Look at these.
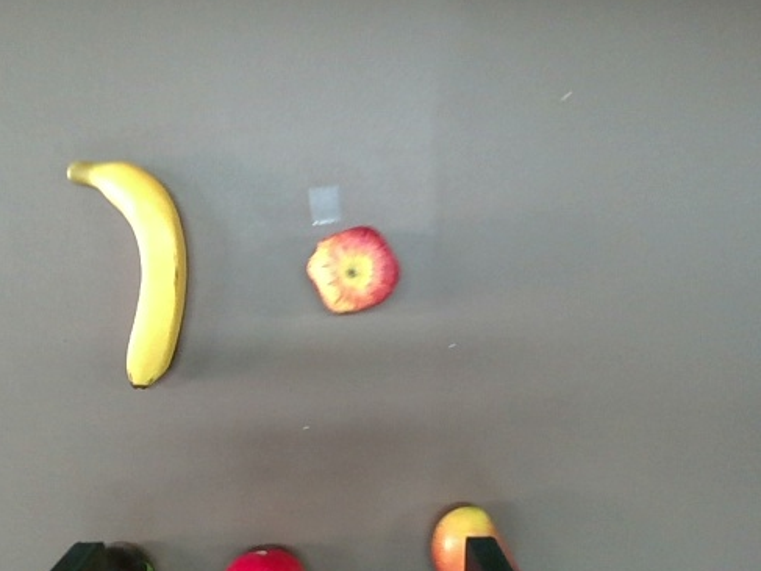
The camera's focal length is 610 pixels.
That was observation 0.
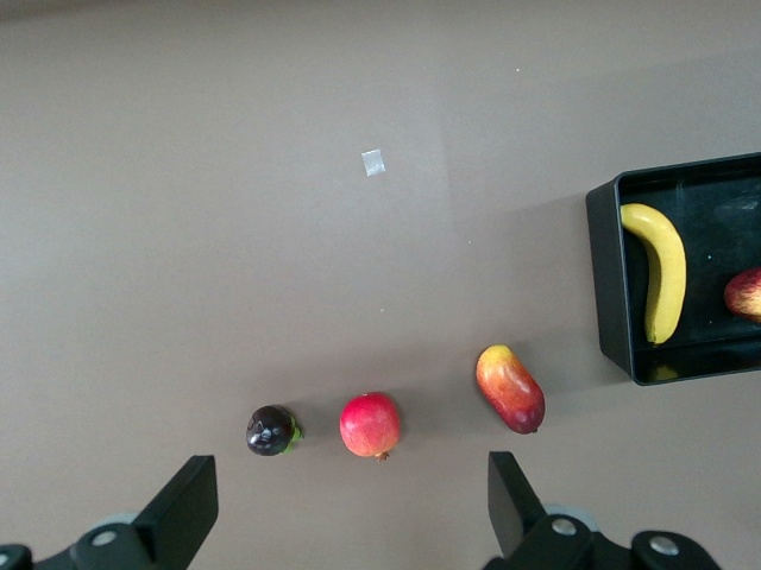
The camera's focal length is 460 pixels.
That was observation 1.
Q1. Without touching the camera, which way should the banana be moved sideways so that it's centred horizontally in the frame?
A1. left

